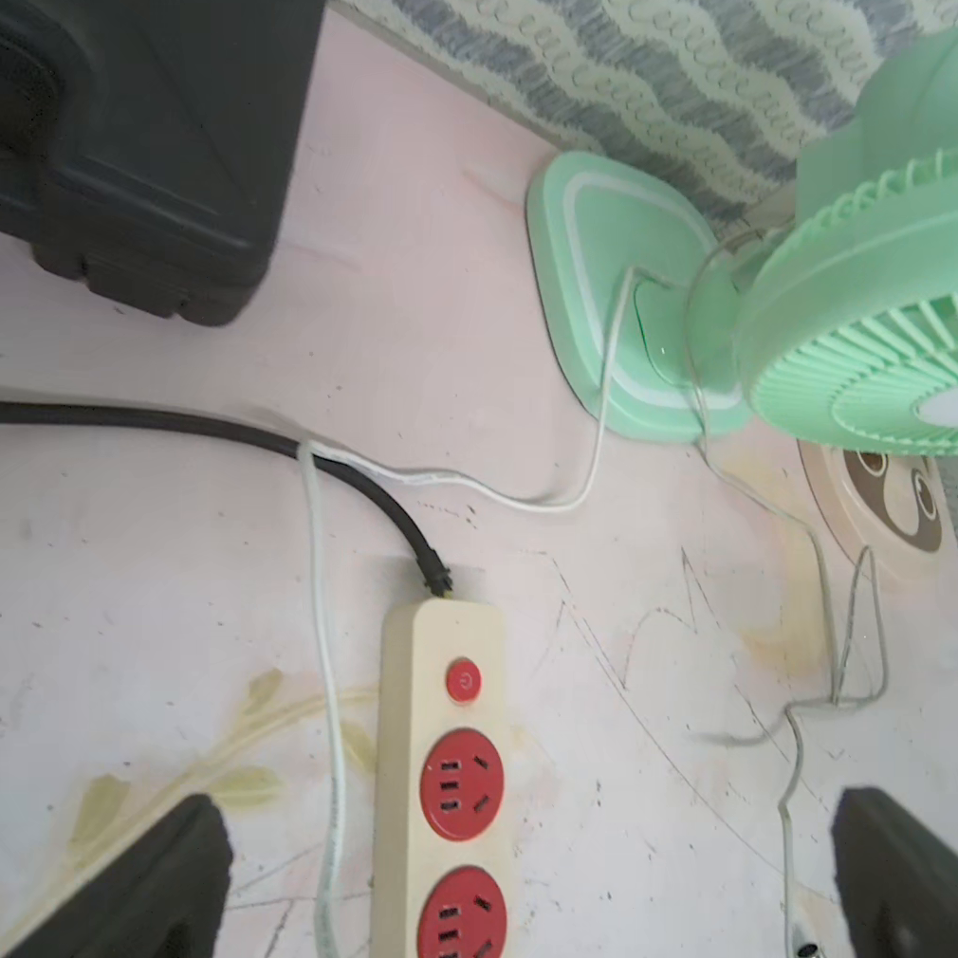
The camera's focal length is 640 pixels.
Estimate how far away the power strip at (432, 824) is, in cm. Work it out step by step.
Physical size ≈ 5.1 cm
Opposite edges: (376, 824), (509, 824)
Size in the image = 509 - 376 = 133 px
Distance = focal length × physical size / size in the image = 640 × 5.1 / 133 = 24.5 cm
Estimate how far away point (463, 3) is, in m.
0.393
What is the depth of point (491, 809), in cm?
25.1
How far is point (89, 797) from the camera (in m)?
0.205
